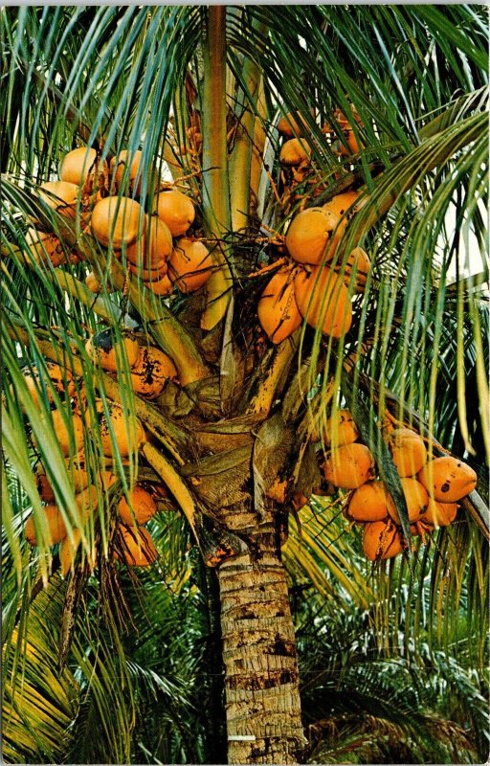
Input: Estimate depth: point (234, 480). Round it.
Output: approx. 4.1 meters
Input: What's the distance from my viewpoint to the cluster of coconuts @ (81, 472)? Round it.
Output: approx. 4.1 meters
Input: Give the depth of the coconut stalk @ (215, 167) relative to the camera. Round it.
Output: approx. 4.2 meters
Input: distance camera the yellow coconut @ (278, 307)
Round it.
Output: approx. 4.0 meters
Input: the camera and the palm tree trunk @ (258, 648) more than 9.4 meters apart? (Y/N)
Output: N
Input: How far from the camera would you say point (182, 377) is? Round it.
Output: approx. 4.2 meters
